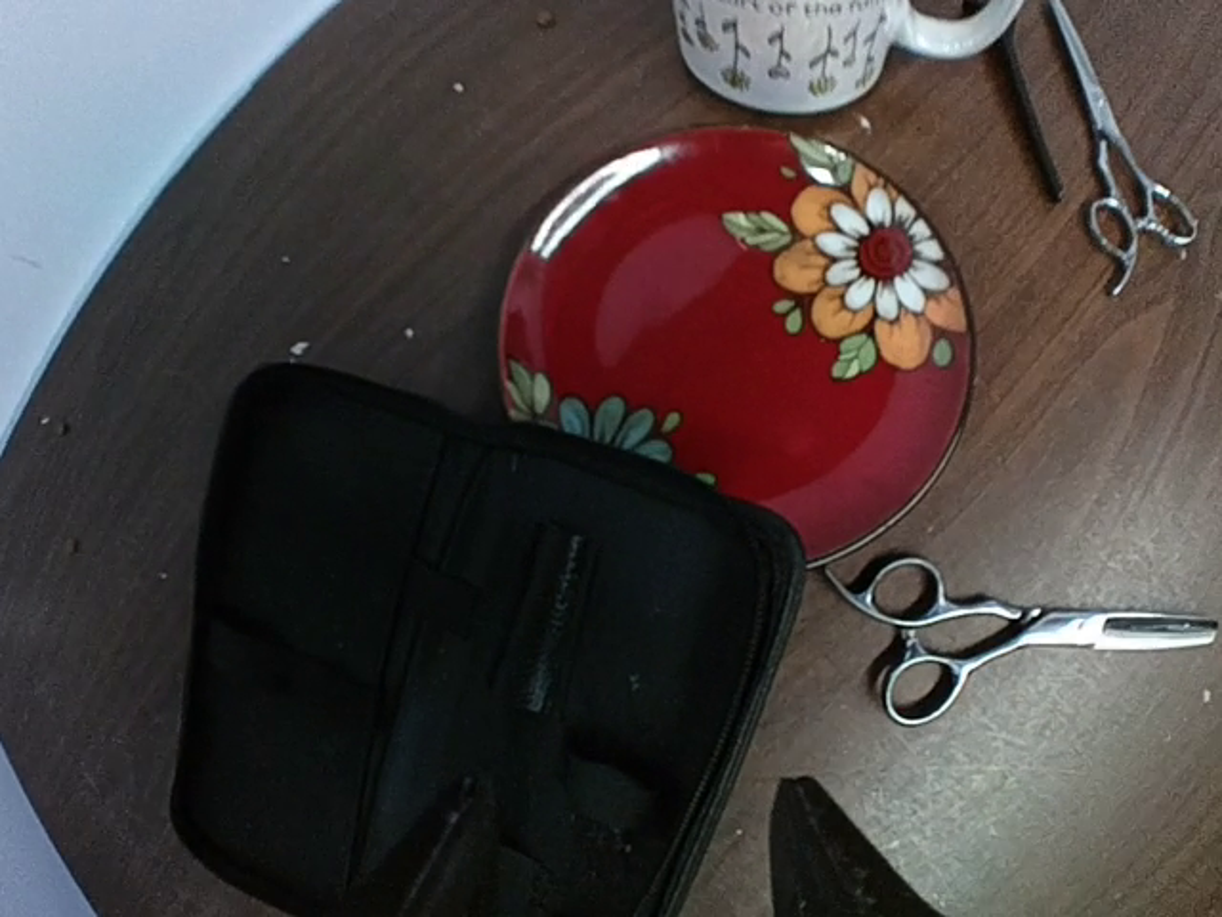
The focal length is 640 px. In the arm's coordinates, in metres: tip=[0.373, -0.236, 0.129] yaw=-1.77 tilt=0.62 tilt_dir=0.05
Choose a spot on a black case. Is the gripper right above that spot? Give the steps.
Black case: at (506, 635)
Going straight down, the gripper lands at: (679, 724)
Gap right in the image ≈ -0.054 m
Gap up in the image ≈ 0.022 m
Image right, in the arm's axes = (cos(yaw), sin(yaw)) = (cos(-1.77), sin(-1.77)) = (-0.198, -0.980)
Image up, in the arm's axes = (-sin(yaw), cos(yaw)) = (0.980, -0.198)
Move = gap right * image right + gap up * image up = -0.054 * (-0.198, -0.980) + 0.022 * (0.980, -0.198) = (0.032, 0.049) m
Goal = tip + move = (0.373, -0.236) + (0.032, 0.049) = (0.405, -0.187) m
Distance to move = sqrt(0.032^2 + 0.049^2) = 0.059 m
Lined up (within 0.02 m)? 0.059 >= 0.02, so no
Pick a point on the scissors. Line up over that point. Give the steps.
Scissors: at (1089, 629)
Going straight down, the gripper lands at: (679, 724)
Gap right in the image ≈ 0.143 m
Gap up in the image ≈ 0.016 m
Image right, in the arm's axes = (cos(yaw), sin(yaw)) = (cos(-1.77), sin(-1.77)) = (-0.198, -0.980)
Image up, in the arm's axes = (-sin(yaw), cos(yaw)) = (0.980, -0.198)
Move = gap right * image right + gap up * image up = 0.143 * (-0.198, -0.980) + 0.016 * (0.980, -0.198) = (-0.013, -0.143) m
Goal = tip + move = (0.373, -0.236) + (-0.013, -0.143) = (0.360, -0.379) m
Distance to move = sqrt((-0.013)^2 + (-0.143)^2) = 0.144 m
Already lined up (within 0.02 m)? 0.144 >= 0.02, so no
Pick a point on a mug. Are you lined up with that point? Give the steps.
Mug: at (774, 56)
Going straight down, the gripper lands at: (679, 724)
Gap right in the image ≈ 0.038 m
Gap up in the image ≈ 0.213 m
Image right, in the arm's axes = (cos(yaw), sin(yaw)) = (cos(-1.77), sin(-1.77)) = (-0.198, -0.980)
Image up, in the arm's axes = (-sin(yaw), cos(yaw)) = (0.980, -0.198)
Move = gap right * image right + gap up * image up = 0.038 * (-0.198, -0.980) + 0.213 * (0.980, -0.198) = (0.201, -0.079) m
Goal = tip + move = (0.373, -0.236) + (0.201, -0.079) = (0.574, -0.315) m
Distance to move = sqrt(0.201^2 + (-0.079)^2) = 0.216 m
Lined up (within 0.02 m)? 0.216 >= 0.02, so no
